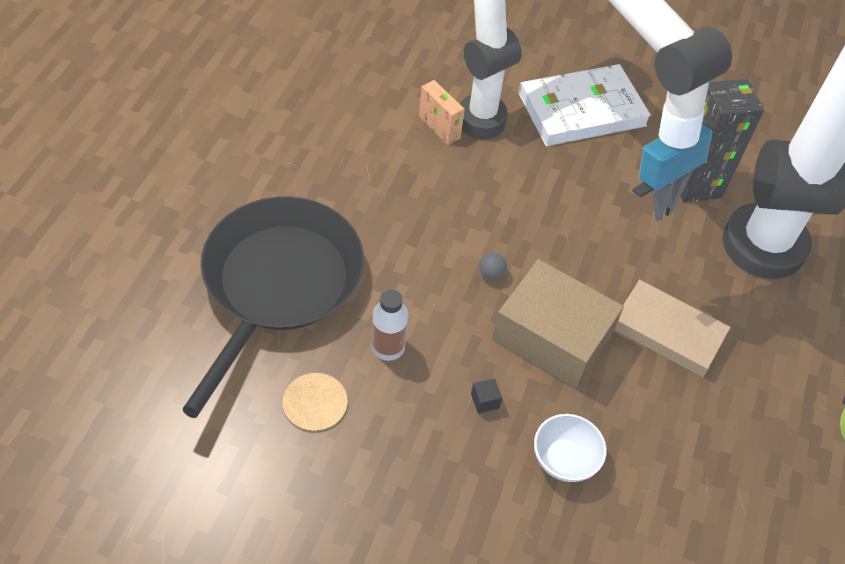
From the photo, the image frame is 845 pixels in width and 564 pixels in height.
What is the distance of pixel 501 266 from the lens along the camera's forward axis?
1502 millimetres

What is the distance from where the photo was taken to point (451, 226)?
5.207 ft

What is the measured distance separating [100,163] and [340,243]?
42.4 cm

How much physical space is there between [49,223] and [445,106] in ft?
2.14

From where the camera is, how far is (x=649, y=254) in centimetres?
158.1

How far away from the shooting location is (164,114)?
1687 mm

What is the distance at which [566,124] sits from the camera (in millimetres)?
1695

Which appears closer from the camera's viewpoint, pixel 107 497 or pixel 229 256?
pixel 107 497

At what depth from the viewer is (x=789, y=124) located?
1.77m

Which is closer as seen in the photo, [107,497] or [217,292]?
[107,497]

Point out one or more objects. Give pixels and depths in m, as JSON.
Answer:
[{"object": "box", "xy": [672, 328], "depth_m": 1.471}]

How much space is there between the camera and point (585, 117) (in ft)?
5.60

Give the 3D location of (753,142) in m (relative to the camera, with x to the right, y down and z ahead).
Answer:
(0.577, -0.243, 1.738)

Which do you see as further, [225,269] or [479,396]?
[225,269]

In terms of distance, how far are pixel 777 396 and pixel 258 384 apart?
0.75 meters

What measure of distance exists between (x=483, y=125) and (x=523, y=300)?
1.259 feet

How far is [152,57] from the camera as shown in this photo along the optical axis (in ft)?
5.78

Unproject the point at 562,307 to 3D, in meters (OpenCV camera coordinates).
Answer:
(0.200, 0.037, 1.419)
